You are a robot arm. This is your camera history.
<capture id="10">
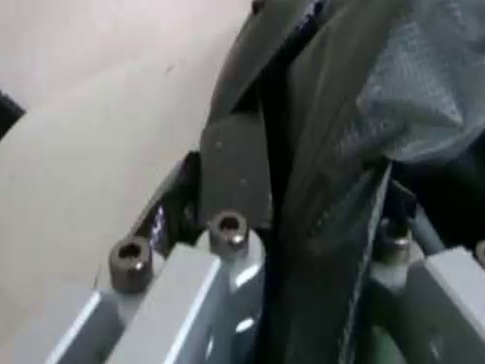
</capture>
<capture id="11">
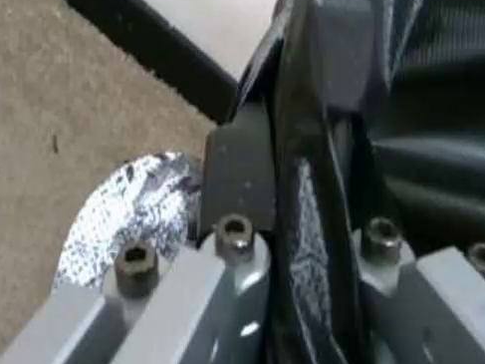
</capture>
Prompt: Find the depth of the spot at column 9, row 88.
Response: Approximately 0.439 m

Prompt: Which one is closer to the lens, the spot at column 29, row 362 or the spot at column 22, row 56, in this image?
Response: The spot at column 29, row 362

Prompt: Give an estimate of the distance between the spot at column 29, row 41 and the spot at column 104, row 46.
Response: Approximately 0.082 m

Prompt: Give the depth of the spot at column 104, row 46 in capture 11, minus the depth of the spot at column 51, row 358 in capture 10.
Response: 0.453 m

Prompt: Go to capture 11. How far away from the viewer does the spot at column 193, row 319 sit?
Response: Approximately 0.079 m

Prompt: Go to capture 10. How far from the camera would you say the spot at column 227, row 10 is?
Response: Approximately 0.475 m

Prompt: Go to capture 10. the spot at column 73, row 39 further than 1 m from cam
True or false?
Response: False

